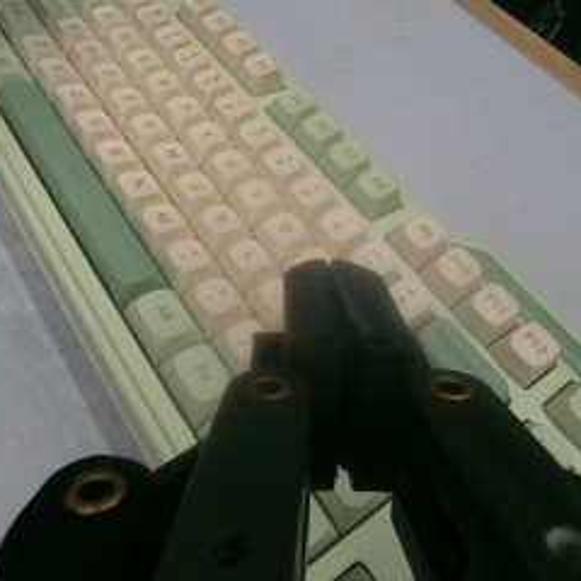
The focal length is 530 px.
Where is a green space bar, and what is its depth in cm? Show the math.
Location: (127, 272)
Edges: (57, 202), (98, 177)
Size in pixels = sqrt((98 - 57)^2 + (202 - 177)^2) = 48 px
Physical size: about 1.7 cm
Distance from the camera = focal length * physical size / size in pixels = 530 * 1.7 / 48 = 18.8 cm
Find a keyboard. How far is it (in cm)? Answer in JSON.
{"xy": [187, 180], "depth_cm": 20.1}
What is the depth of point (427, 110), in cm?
33.0
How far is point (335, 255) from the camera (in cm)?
19.7
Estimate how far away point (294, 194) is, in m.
0.205
